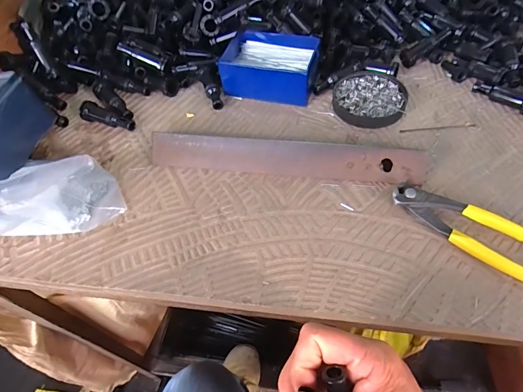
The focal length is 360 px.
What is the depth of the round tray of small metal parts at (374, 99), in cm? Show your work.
Edge pixels: (331, 99), (408, 99)
Actual size ~ 9.3 cm
Apparent size = 408 - 331 = 77 px
Distance = focal length * actual size / apparent size = 360 * 9.3 / 77 = 43.5 cm
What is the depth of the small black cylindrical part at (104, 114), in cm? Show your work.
Edge pixels: (79, 107), (132, 130)
Actual size ~ 7.0 cm
Apparent size = sqrt((132 - 79)**2 + (130 - 107)**2) = 58 px
Distance = focal length * actual size / apparent size = 360 * 7.0 / 58 = 43.4 cm
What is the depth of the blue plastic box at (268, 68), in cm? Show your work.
Edge pixels: (217, 65), (317, 65)
Actual size ~ 12.6 cm
Apparent size = 317 - 217 = 100 px
Distance = focal length * actual size / apparent size = 360 * 12.6 / 100 = 45.4 cm
